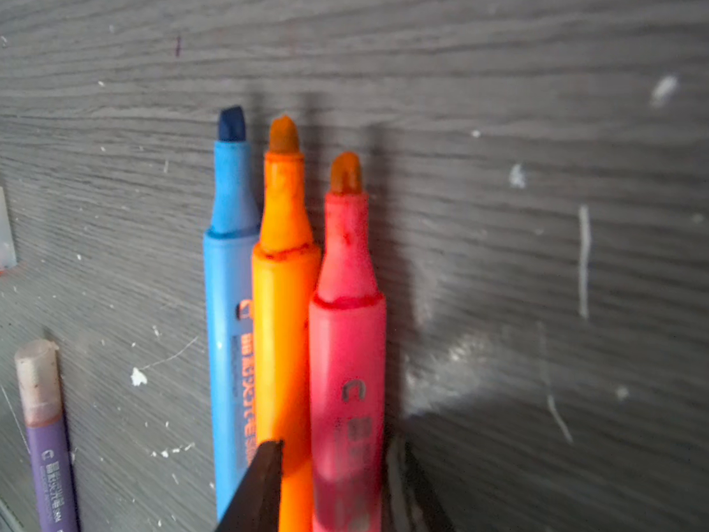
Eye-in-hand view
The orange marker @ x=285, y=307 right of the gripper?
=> No
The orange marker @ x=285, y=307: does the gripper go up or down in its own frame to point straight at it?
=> Up
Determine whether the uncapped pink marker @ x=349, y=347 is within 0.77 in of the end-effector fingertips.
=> No
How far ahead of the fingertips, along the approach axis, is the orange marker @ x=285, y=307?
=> About 0.9 cm
